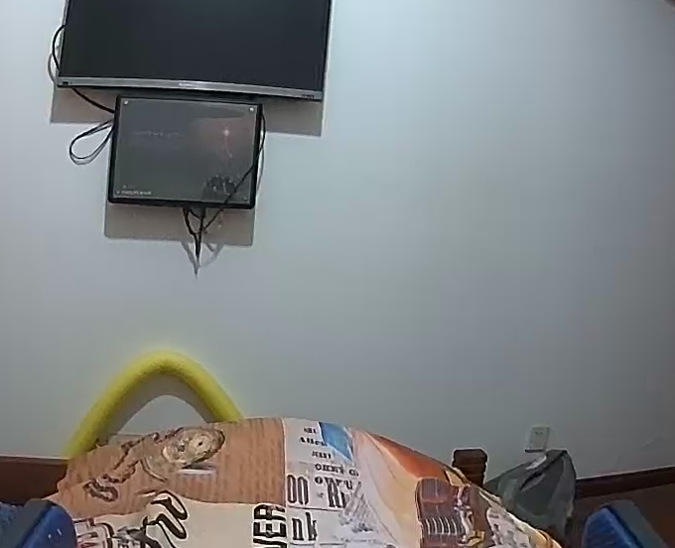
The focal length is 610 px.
### Pixel (329,372) is how far from the camera (metres)? Just the number.
1.80

### What depth would a depth sensor at the camera report for pixel (581,415) (metres)? Just the number.
2.07

### Range to pixel (597,457) (metres)? Just the number.
2.12

### Estimate how far from the lens pixel (146,188) is. (in metres) Just the number.
1.54

### Estimate the true distance between pixel (470,168) and pixel (597,457). (in metres) Just the number.
1.21

### Find the distance between pixel (406,10) and the camera. (in metres) Just the number.
1.75

### Pixel (470,168) — depth (metres)? Just the number.
1.85

